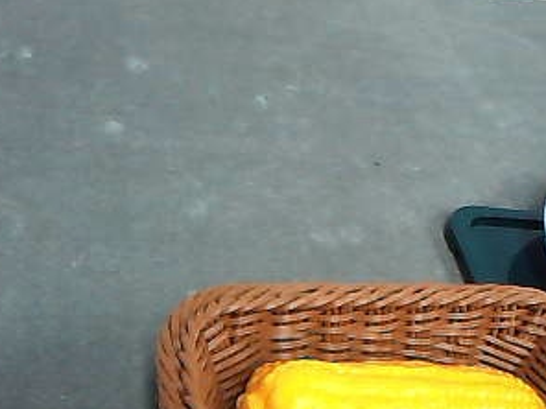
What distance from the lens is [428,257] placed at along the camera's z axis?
487 millimetres

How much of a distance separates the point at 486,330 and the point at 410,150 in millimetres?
218

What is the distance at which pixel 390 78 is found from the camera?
25.39 inches

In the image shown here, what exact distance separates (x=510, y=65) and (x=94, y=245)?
0.422 meters

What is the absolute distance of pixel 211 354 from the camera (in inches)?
13.12

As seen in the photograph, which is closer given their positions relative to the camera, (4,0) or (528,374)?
(528,374)

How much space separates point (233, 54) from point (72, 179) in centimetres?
18.9

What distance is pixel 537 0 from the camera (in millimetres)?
841

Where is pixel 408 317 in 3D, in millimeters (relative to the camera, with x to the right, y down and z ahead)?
(59, 50, 363)

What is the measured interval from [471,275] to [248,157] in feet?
0.512

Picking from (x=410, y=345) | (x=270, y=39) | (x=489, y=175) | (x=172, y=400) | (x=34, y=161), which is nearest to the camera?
(x=172, y=400)

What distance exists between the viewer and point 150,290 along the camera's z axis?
0.425 meters

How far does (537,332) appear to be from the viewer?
37.6 centimetres

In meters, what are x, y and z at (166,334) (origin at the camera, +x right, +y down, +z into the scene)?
(-0.038, 0.048, 0.317)

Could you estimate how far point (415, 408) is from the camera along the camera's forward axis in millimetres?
320

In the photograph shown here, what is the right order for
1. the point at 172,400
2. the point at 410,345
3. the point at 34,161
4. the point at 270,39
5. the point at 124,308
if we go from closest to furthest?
the point at 172,400 < the point at 410,345 < the point at 124,308 < the point at 34,161 < the point at 270,39

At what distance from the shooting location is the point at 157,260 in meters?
0.441

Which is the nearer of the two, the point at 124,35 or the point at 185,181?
the point at 185,181

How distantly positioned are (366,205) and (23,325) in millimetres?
211

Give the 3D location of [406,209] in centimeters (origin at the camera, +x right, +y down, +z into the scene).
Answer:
(8.3, 0.3, 51.9)

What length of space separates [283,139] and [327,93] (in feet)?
0.247

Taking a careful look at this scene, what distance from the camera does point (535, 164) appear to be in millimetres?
593

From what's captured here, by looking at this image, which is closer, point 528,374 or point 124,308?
point 528,374
